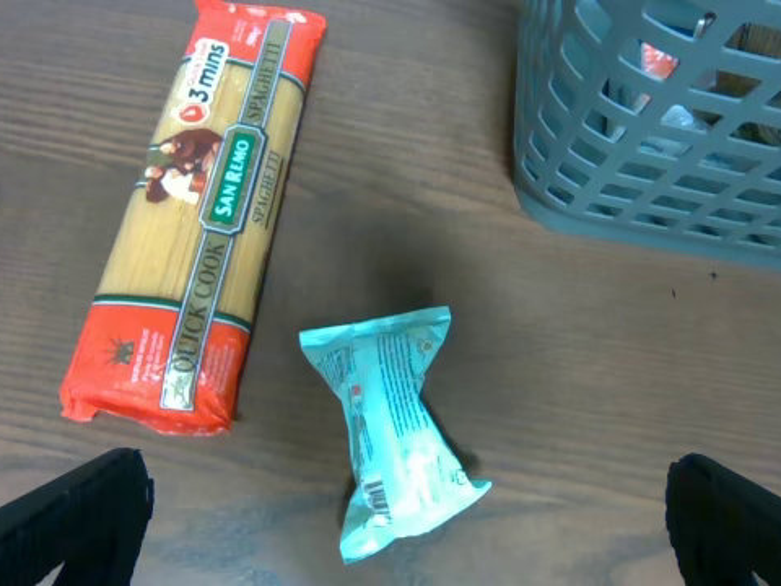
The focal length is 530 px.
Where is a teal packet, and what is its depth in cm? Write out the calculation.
Location: (371, 355)
Opposite edges: (377, 319), (419, 534)
Apparent size = sqrt((419 - 377)^2 + (534 - 319)^2) = 219 px
Physical size: about 11.5 cm
Distance from the camera = focal length * physical size / apparent size = 530 * 11.5 / 219 = 27.8 cm
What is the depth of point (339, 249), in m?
0.347
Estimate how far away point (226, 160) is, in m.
0.329
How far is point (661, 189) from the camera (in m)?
0.294
